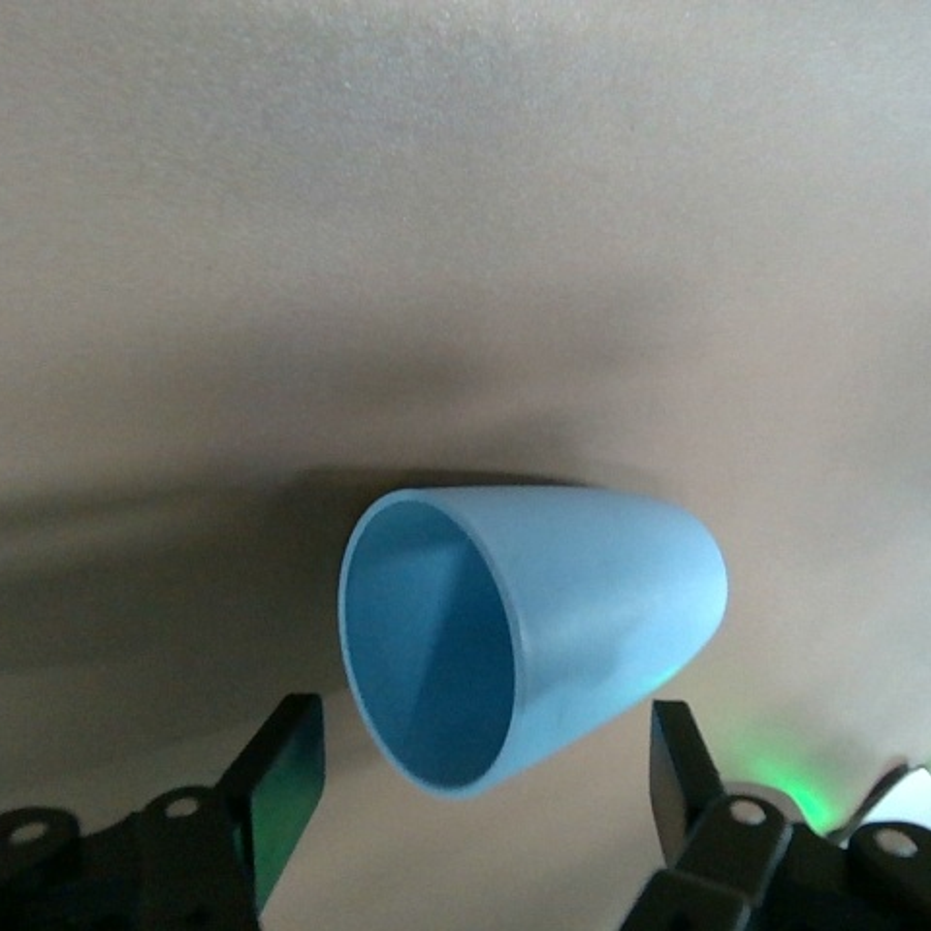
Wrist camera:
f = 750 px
Point to the cup. If it isn't there, say "None". Answer: column 547, row 629
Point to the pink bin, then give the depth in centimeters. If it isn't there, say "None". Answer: None
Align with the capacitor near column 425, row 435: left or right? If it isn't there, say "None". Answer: None
